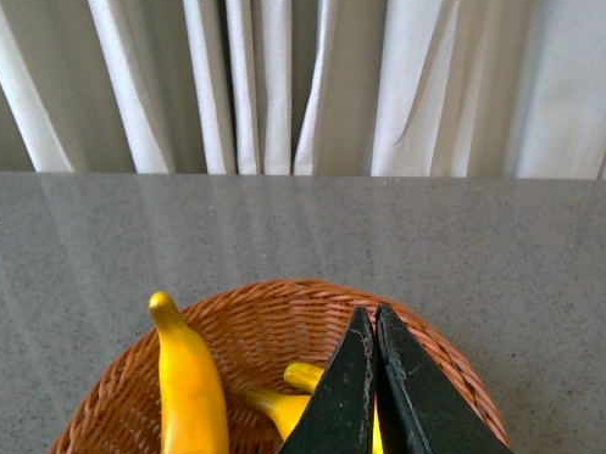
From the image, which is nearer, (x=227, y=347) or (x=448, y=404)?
(x=448, y=404)

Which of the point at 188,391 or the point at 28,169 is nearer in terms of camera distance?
the point at 188,391

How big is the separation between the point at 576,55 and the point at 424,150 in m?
0.19

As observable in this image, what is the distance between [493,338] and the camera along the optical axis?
38.8cm

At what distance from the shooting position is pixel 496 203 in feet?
1.81

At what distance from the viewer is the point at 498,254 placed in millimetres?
476

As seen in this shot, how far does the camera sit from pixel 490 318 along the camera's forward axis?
406mm

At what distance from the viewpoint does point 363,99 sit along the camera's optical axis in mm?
567

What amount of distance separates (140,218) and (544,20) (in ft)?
1.60

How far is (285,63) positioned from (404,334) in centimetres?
48.7

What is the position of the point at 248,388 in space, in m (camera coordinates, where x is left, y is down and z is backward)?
(0.039, 0.115, -0.352)

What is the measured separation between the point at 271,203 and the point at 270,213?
0.069ft

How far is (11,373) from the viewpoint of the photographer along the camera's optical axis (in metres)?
0.39

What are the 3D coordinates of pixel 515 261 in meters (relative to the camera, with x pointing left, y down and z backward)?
(-0.209, 0.034, -0.466)

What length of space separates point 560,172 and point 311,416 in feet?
1.99

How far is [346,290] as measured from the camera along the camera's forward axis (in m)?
0.35

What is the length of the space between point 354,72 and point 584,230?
1.005 feet

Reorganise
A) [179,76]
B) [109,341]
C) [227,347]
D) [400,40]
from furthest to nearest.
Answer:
[179,76]
[400,40]
[109,341]
[227,347]

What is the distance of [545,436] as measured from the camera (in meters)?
0.32

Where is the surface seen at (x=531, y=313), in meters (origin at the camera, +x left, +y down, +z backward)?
(-0.197, 0.075, -0.409)

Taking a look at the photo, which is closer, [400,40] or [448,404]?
[448,404]

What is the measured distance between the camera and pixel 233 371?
356 mm

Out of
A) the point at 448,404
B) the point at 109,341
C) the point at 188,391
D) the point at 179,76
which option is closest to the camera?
the point at 448,404
